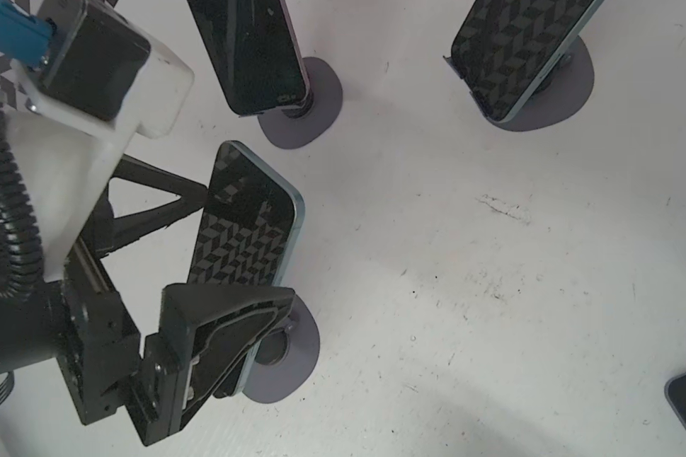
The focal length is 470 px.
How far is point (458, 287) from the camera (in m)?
0.343
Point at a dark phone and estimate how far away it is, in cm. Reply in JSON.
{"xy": [253, 209], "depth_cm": 27.7}
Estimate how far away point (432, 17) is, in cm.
41.0
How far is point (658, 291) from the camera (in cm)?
29.9
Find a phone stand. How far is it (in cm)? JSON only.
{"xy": [290, 126], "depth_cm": 43.2}
